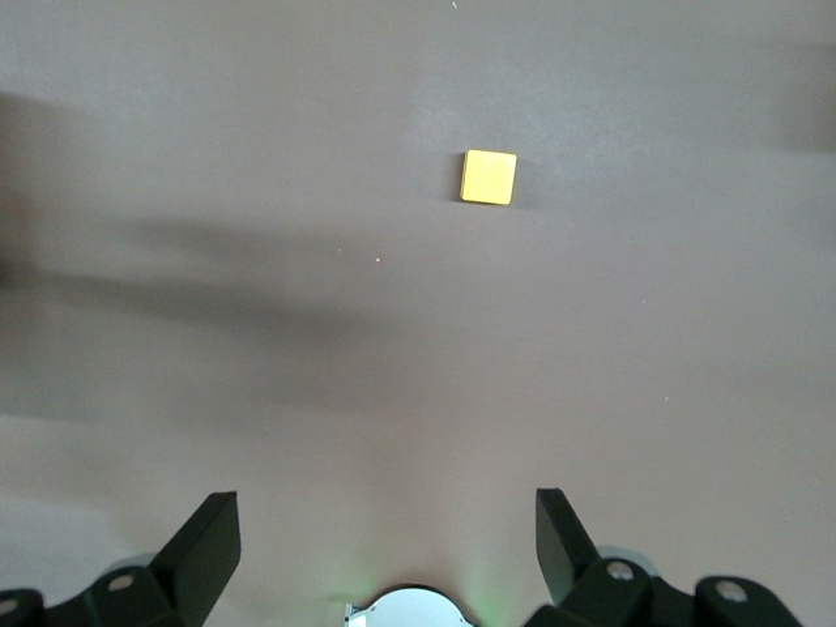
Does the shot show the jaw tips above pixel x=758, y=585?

Yes

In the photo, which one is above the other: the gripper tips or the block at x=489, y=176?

The block at x=489, y=176

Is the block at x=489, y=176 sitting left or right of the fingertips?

Right

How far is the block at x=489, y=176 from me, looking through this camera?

~50.9 centimeters

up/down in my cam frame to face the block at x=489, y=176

Up

